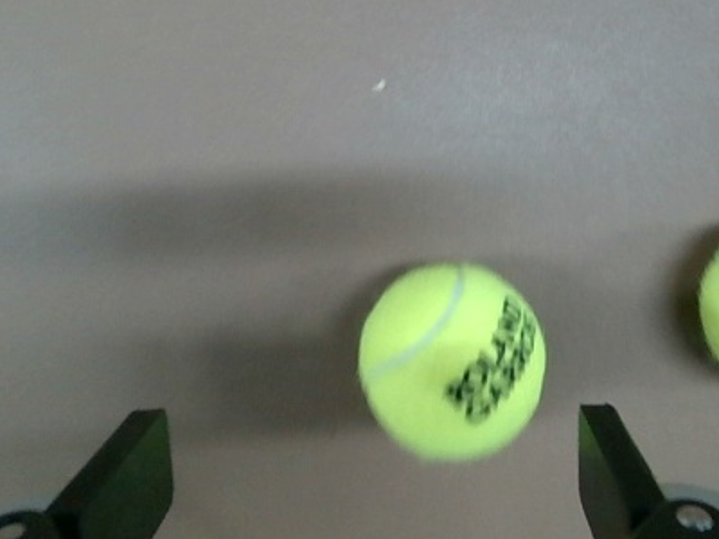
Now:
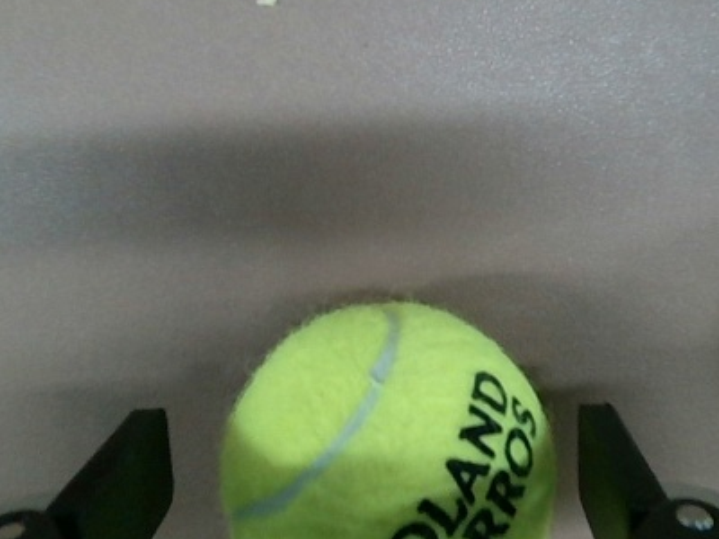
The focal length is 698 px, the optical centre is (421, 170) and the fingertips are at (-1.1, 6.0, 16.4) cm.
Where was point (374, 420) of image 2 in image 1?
[453, 318]
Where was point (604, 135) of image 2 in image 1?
[577, 174]
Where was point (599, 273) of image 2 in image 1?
[572, 257]
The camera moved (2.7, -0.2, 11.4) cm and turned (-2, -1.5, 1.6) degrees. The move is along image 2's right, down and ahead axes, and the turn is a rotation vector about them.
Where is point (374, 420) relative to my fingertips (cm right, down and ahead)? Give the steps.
Same point in image 1: (453, 318)
Lens distortion: small
Corrected for the turn = (453, 318) rotated by (2, 1.5, -1.6) degrees = (475, 292)
Parallax in y = 292 - 420 = -128 px
Pixels from centre = 292 - 170 = 122 px
Depth = (focal length * move down - pixels from centre * move ahead) / parallax = (698 * (-0.2) - 122 * 11.4) / (-128) = (-139.6 - 1390.8) / (-128) = -1530.4 / (-128) = 12.0 cm
Right of the camera = (x - centre x) * depth / focal length = (374 - 421) * 12.0 / 698 = -0.8 cm
Down from the camera = (y - centre y) * depth / focal length = (420 - 170) * 12.0 / 698 = 4.3 cm
Offset = (right, down, depth) - fingertips = (-0.8, 4.3, 12.0) - (-1.1, 6.0, 16.4) = (0.3, -1.7, -4.4) cm
Between the fingers? no
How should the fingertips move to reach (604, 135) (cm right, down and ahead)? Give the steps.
Same point in image 1: (577, 174)
Lens distortion: small, but there's too little parallax to triangulate reliably
Depth ≈ 16.8 cm
Right of the camera = (x - centre x) * depth / focal length = (604 - 421) * 16.8 / 698 = 4.4 cm
Down from the camera = (y - centre y) * depth / focal length = (135 - 170) * 16.8 / 698 = -0.8 cm
Offset = (right, down, depth) - fingertips = (4.4, -0.8, 16.8) - (-1.1, 6.0, 16.4) = (5.5, -6.8, 0.4) cm
Between the fingers? no
